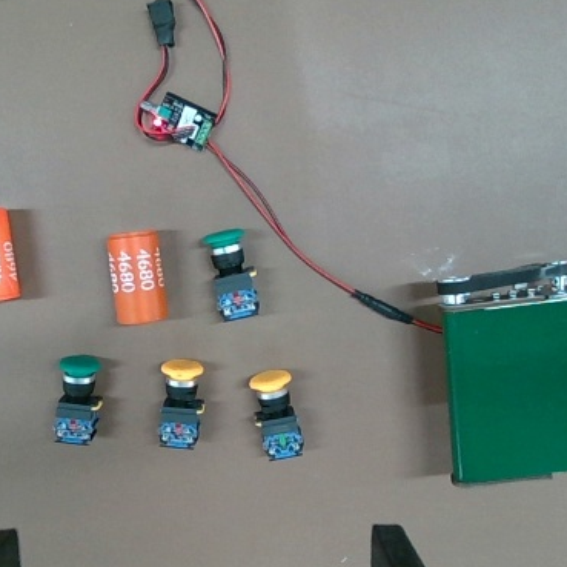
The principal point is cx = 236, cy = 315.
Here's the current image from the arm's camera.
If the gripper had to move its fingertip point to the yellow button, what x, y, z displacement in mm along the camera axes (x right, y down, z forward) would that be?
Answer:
[46, 25, 380]
